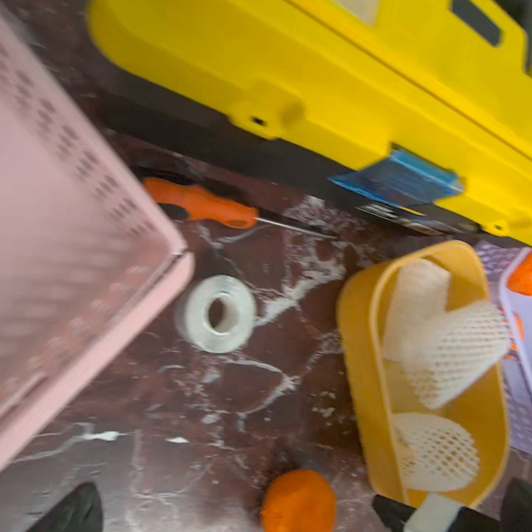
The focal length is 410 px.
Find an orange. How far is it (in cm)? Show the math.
Position in the image: (297, 516)
Edges: (262, 507), (335, 524)
Size in the image = √((335 - 262)² + (524 - 507)²) = 75 px
Real size ≈ 6.2 cm
Distance = focal length · real size / size in the image = 410 · 6.2 / 75 = 33.9 cm
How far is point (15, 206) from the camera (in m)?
0.25
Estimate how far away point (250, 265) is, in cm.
34.3
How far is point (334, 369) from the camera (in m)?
0.39
